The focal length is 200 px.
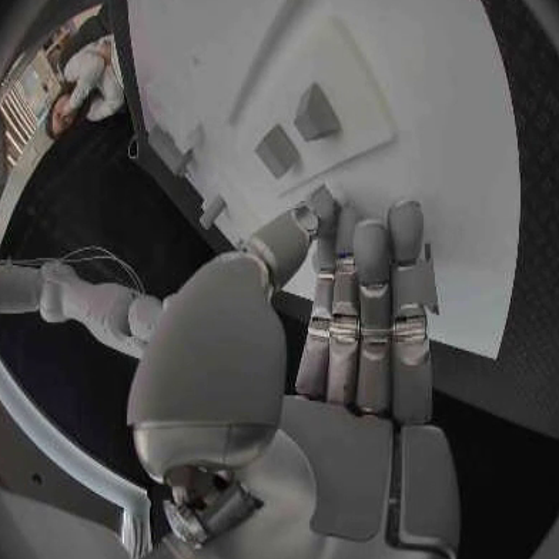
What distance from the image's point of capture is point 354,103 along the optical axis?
69 mm

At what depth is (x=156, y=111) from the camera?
18.7cm

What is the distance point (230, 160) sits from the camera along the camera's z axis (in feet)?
0.592

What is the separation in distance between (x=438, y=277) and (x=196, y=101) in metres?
0.225

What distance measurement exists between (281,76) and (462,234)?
0.389 feet

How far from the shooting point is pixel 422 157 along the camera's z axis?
0.231 feet

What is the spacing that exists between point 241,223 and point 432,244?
221 mm

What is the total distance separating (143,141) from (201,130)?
0.353 metres

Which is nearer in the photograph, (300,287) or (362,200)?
(362,200)

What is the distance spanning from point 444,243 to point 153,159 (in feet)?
1.904

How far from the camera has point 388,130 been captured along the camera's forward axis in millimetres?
67

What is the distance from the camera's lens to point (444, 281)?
10.7 centimetres

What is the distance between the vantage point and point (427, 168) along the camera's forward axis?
72 millimetres

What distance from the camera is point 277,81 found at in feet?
0.281

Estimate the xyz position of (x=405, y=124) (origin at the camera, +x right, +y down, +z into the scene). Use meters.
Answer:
(0.055, -0.056, 0.066)

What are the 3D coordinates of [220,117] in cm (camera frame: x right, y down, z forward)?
(-5.0, -10.8, 14.0)

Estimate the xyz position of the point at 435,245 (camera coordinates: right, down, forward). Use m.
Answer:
(0.095, -0.017, 0.096)

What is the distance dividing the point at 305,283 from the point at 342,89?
9.04 inches

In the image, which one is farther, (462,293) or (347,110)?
(462,293)

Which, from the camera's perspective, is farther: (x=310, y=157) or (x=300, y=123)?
(x=310, y=157)

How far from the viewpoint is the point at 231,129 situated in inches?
5.65

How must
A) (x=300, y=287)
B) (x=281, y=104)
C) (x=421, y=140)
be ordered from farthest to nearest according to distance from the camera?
(x=300, y=287) > (x=281, y=104) > (x=421, y=140)

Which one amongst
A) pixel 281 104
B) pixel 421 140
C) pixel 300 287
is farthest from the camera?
pixel 300 287
